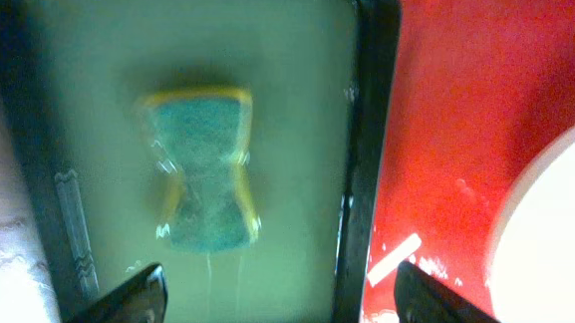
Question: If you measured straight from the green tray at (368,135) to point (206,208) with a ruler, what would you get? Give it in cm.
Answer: 10.4 cm

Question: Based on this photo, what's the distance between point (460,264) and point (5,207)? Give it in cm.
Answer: 32.7 cm

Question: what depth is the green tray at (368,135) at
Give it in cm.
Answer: 19.2 cm

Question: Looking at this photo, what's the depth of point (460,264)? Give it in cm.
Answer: 26.0 cm

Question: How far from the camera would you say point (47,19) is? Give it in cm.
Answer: 16.4 cm

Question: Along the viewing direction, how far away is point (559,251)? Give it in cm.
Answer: 26.8 cm

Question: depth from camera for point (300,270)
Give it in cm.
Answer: 23.8 cm

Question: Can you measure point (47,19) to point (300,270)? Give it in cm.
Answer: 21.6 cm

